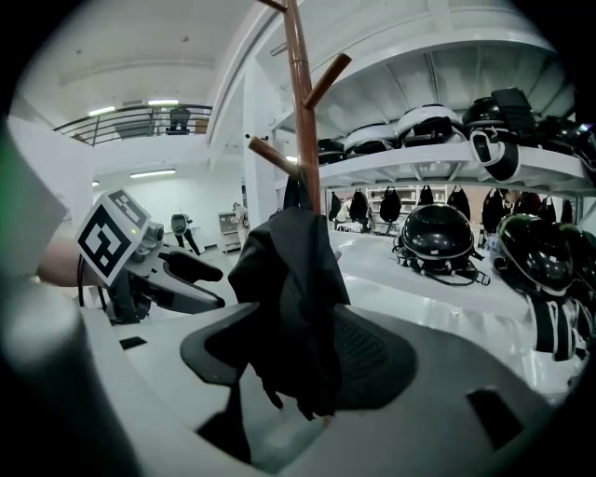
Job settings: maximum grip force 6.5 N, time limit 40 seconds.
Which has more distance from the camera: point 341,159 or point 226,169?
Point 226,169.
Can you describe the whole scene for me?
A fisheye view shows a bright, white-walled indoor space with a gripper in the foreground and a black cloth item hanging from a wooden stand. To the right, white shelves hold shiny black helmet-like objects, with more dark items hanging behind them. On the left, another device carries a cube with black-and-white marker patterns, and a railing runs along an upper level in the background.
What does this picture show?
It shows a gripper's view of a black cloth item hanging on a wooden peg stand, beside white shelves of dark helmet-like objects.
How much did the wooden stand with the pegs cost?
The photo gives no way to tell what the wooden stand cost.
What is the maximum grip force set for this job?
6.5 N
